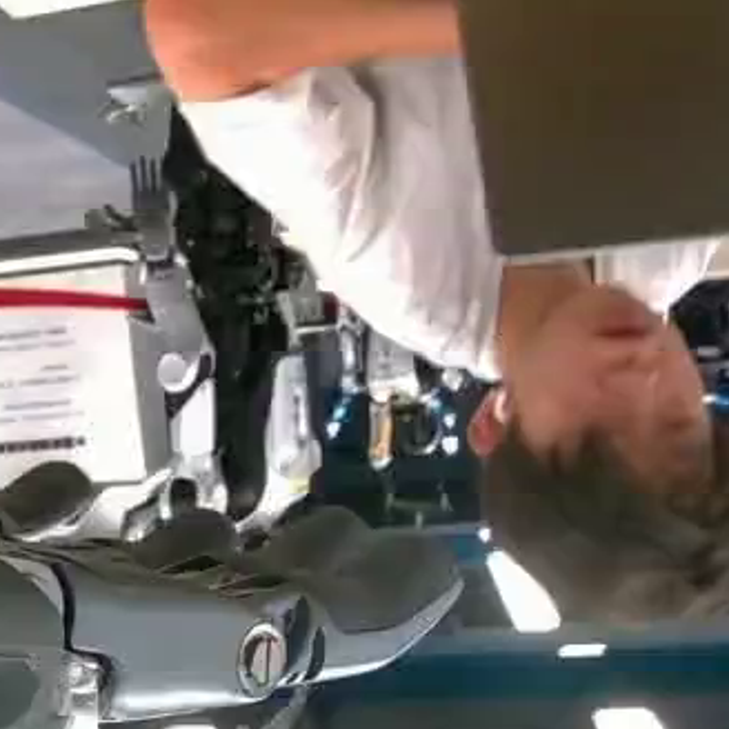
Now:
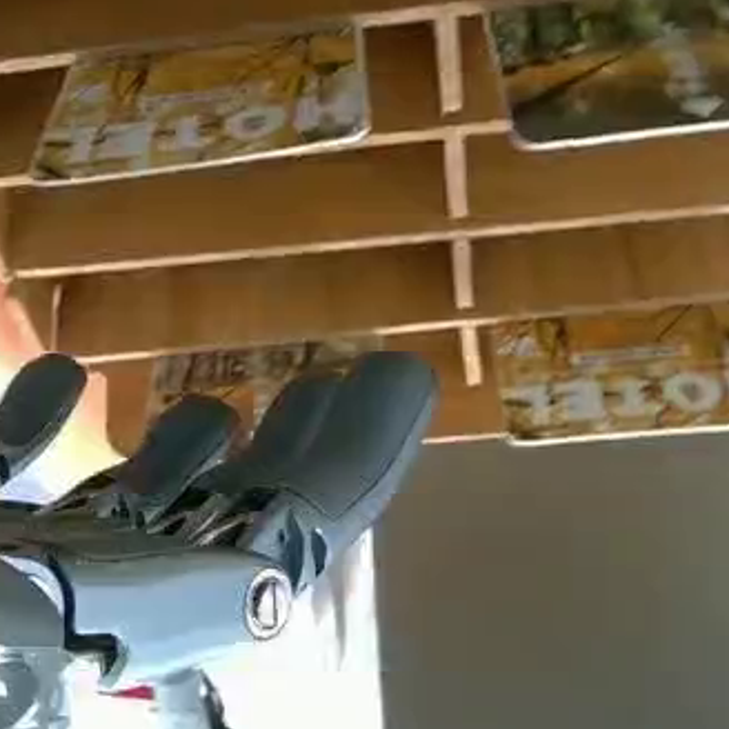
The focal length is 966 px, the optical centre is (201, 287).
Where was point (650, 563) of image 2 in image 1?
[695, 20]
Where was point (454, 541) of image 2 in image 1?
[529, 18]
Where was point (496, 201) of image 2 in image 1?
out of view
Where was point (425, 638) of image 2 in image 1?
[508, 96]
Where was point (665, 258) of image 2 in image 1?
out of view
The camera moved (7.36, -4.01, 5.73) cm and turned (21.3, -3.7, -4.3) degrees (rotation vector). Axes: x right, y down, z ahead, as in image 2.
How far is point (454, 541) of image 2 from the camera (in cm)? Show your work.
Match in image 1: (529, 18)
Lens distortion: small
Without the rotation = (529, 18) rotated by (-21.3, 3.7, 4.3) degrees = (596, 409)
Disparity in x = 596 - 454 = 142 px
Pixels from centre = 596 - 201 = 395 px
Depth = (focal length * move right - pixels from centre * move ahead) / disparity = (966 * 7.36 - 395 * 5.73) / 142 = (7109.76 - 2263.35) / 142 = 4846.41 / 142 = 34.1 cm
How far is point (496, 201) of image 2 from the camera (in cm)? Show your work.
Match in image 1: out of view, so can't triangulate
Depth ~ 20.0 cm
